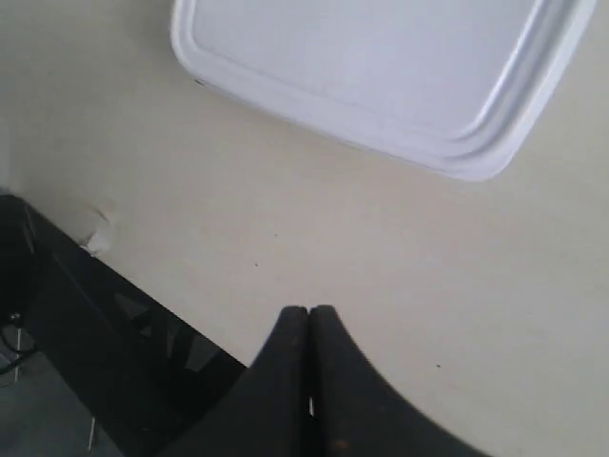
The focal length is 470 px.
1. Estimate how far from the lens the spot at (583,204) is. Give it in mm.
I'd estimate 218 mm.
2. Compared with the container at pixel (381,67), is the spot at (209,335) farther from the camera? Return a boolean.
True
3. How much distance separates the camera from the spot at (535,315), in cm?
I'd say 23.5 cm.
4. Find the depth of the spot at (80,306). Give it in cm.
The camera is 44.1 cm from the spot at (80,306).
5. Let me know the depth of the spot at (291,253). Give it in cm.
Looks like 30.9 cm.
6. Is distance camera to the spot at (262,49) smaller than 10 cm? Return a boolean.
False
